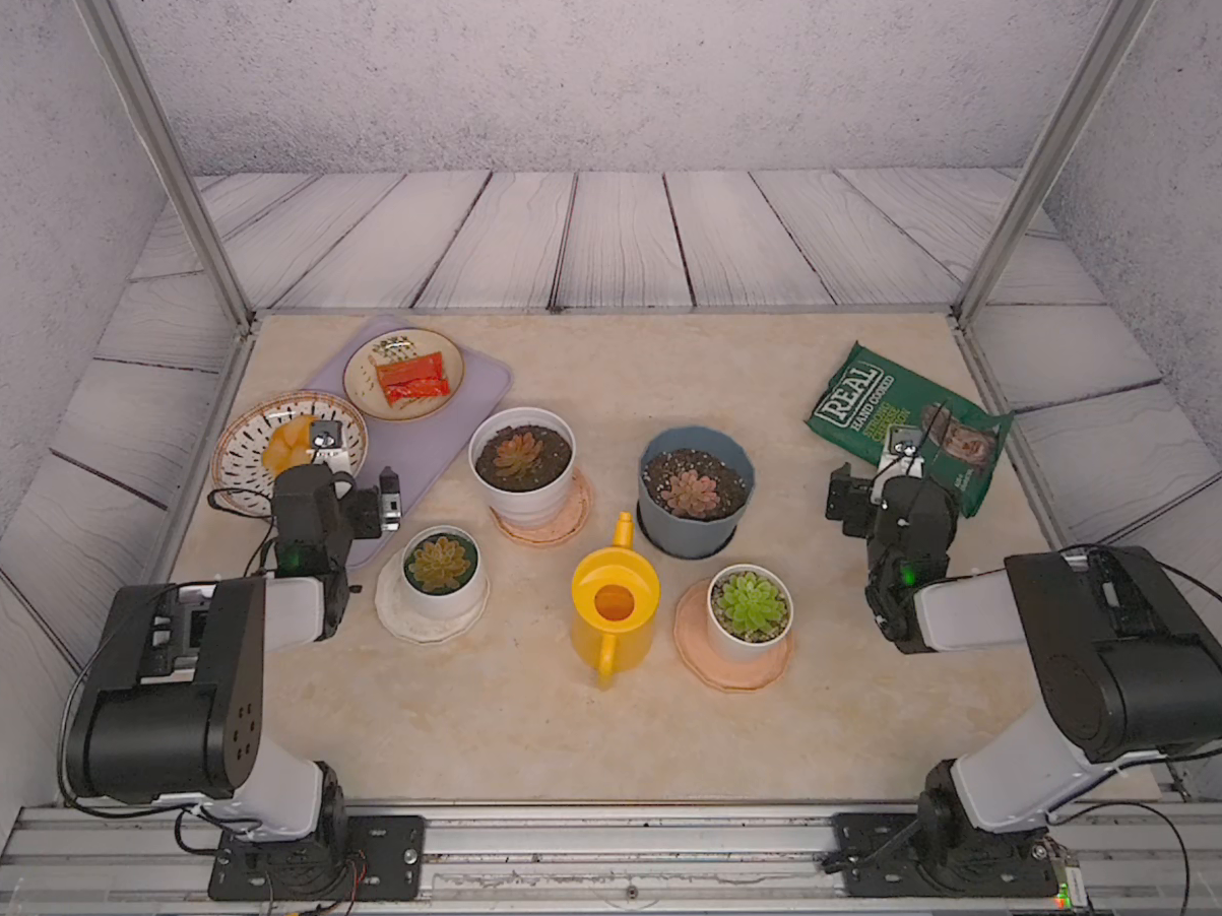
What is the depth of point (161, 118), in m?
1.00
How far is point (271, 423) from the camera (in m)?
1.07
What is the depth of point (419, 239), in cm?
116.6
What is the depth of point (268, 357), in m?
1.20
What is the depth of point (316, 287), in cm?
124.4
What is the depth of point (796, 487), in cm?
102.5
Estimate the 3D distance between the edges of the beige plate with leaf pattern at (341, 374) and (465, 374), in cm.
18.4
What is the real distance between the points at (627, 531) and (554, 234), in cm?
48.9
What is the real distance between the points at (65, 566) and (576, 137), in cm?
79.6
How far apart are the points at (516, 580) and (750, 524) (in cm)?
30.8
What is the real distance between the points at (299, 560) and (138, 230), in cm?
53.3
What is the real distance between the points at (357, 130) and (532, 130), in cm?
23.7
